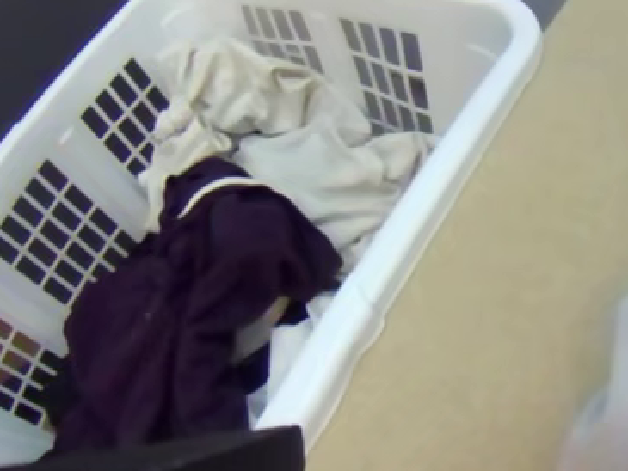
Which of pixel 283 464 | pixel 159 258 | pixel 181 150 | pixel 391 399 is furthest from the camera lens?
pixel 181 150

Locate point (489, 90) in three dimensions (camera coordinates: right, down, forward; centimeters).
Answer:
(9.4, -8.2, 31.2)

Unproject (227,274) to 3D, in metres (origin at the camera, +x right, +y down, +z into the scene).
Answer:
(-0.057, 0.024, 0.386)

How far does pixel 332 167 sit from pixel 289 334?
0.459 ft

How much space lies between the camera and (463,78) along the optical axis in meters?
0.41

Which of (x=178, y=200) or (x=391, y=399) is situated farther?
(x=178, y=200)

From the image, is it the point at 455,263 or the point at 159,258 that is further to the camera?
the point at 159,258

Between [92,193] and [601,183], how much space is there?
473 millimetres

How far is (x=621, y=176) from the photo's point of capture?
27.2cm

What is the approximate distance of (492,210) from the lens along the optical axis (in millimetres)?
287

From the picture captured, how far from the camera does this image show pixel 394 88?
0.48 m

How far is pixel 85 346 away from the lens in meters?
0.45

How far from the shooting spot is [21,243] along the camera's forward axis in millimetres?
524

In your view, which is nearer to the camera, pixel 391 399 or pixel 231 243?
pixel 391 399

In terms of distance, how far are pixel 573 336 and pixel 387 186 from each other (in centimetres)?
23.5

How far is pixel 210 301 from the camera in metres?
0.39

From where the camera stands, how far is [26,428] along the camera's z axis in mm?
556

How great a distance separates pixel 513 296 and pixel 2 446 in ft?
1.74

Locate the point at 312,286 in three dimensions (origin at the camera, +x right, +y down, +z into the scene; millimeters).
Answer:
(-1, 35, 416)

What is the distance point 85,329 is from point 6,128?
76.7 centimetres

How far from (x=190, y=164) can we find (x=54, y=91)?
0.17 m

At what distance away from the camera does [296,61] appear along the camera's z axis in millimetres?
541

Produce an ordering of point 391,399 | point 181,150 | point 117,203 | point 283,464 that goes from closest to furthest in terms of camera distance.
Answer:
point 283,464 → point 391,399 → point 181,150 → point 117,203
